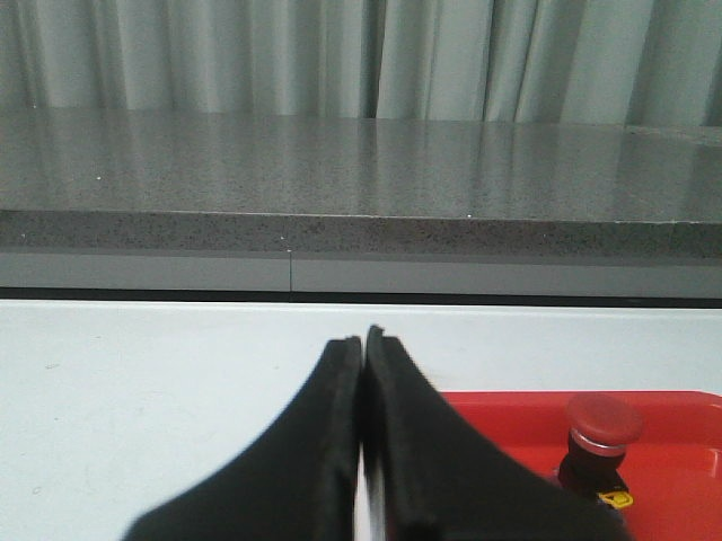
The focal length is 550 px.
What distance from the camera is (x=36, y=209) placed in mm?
527

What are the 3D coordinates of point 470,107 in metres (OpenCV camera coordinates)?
(0.200, -0.254, 1.020)

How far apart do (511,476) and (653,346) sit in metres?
0.516

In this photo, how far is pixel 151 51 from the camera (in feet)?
3.321

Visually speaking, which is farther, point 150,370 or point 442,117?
point 442,117

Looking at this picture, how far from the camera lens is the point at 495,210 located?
56.5 centimetres

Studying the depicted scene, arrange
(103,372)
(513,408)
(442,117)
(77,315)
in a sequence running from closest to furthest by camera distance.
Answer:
(513,408), (103,372), (77,315), (442,117)

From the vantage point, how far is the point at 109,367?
45.6 cm

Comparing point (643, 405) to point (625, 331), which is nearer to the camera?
point (643, 405)

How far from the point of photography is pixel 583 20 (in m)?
0.981

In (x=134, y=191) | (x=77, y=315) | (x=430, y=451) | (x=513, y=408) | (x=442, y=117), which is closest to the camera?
(x=430, y=451)

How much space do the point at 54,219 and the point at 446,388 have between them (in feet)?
1.297

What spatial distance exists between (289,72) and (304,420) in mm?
986

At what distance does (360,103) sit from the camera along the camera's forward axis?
3.354 ft

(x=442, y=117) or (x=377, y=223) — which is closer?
(x=377, y=223)

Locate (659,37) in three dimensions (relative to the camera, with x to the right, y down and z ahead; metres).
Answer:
(0.523, -0.366, 0.982)

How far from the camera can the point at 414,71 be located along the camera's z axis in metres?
1.014

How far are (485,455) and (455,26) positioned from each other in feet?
3.246

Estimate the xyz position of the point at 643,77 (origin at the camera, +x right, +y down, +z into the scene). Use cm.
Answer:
(51.0, -30.5, 101.1)

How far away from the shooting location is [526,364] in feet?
1.582

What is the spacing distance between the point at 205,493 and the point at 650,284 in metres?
0.612

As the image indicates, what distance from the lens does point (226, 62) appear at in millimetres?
1014

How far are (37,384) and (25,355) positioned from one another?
0.050m
